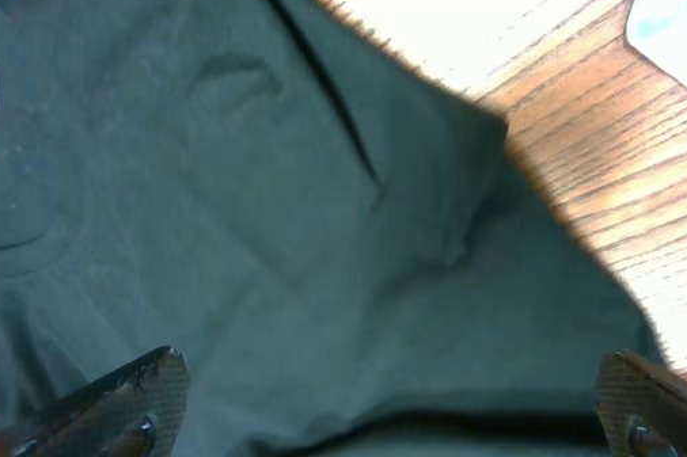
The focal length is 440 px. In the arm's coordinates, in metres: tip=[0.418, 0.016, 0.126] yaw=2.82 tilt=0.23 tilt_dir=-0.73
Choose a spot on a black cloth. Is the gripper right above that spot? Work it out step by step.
Black cloth: at (249, 204)
Spot straight below the gripper: (449, 195)
Error right in the picture ≈ -0.112 m
Error up in the picture ≈ -0.014 m
Picture right, in the arm's axes = (cos(yaw), sin(yaw)) = (cos(2.82), sin(2.82)) = (-0.949, 0.316)
Picture up, in the arm's axes = (-sin(yaw), cos(yaw)) = (-0.316, -0.949)
Move = error right · picture right + error up · picture up = -0.112 · (-0.949, 0.316) + (-0.014) · (-0.316, -0.949) = (0.111, -0.022) m
New position = tip + move = (0.418, 0.016) + (0.111, -0.022) = (0.529, -0.006) m
Length of the move = √(0.111² + (-0.022)²) = 0.113 m
Lined up (within 0.02 m)? 0.113 ≥ 0.02, so no
